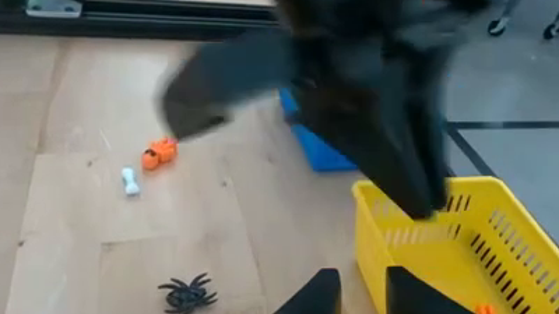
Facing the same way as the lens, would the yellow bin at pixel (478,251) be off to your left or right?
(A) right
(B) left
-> (A)
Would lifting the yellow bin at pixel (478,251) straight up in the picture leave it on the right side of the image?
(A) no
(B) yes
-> (B)
